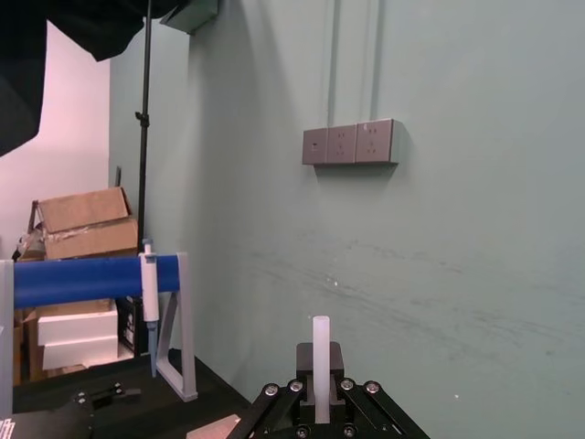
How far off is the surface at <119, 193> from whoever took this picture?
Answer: 175.4 cm
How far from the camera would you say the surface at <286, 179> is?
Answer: 101.7 cm
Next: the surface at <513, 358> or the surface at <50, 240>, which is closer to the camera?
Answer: The surface at <513, 358>
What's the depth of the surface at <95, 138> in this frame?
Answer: 236.3 cm
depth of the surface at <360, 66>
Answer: 81.5 cm
